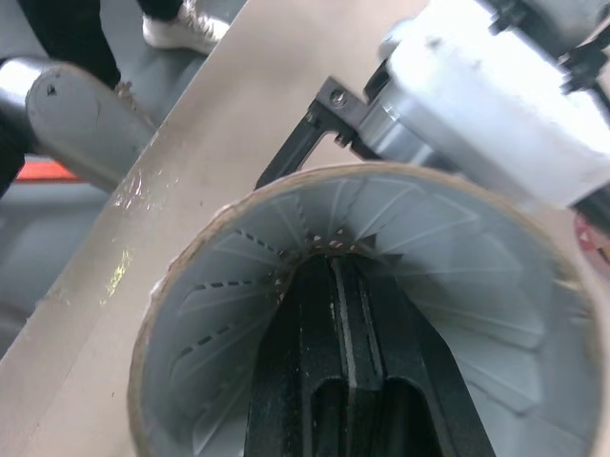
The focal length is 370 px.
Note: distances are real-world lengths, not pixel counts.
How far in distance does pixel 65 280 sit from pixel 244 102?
13.5 centimetres

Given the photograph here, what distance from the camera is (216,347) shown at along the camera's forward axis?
0.08 m

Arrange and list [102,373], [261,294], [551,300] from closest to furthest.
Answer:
[551,300], [261,294], [102,373]

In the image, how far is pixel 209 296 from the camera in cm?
7.3

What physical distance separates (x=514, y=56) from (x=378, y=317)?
0.06 m

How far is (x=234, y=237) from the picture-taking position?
0.227 ft

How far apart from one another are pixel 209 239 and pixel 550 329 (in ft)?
0.20

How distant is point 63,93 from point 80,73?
0.98 inches

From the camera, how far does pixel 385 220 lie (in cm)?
8.1

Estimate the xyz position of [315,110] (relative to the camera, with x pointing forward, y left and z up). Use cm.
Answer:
(11.8, -0.3, 3.8)

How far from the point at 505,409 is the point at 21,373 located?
196mm

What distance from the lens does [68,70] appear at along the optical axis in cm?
30.2

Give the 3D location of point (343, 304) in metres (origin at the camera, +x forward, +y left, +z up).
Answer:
(0.068, -0.007, -0.014)

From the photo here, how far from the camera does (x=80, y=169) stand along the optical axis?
35.0cm

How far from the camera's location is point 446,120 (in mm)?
78

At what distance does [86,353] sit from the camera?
0.576ft

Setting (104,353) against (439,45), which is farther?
(104,353)

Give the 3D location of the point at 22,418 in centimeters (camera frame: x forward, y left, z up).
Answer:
(16.5, 12.6, -8.4)

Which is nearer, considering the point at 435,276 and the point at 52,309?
the point at 435,276

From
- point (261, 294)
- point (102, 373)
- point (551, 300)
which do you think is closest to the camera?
point (551, 300)

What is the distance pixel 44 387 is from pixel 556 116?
216 mm

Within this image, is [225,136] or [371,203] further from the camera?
[225,136]

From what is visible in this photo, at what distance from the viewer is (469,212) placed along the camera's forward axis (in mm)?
67
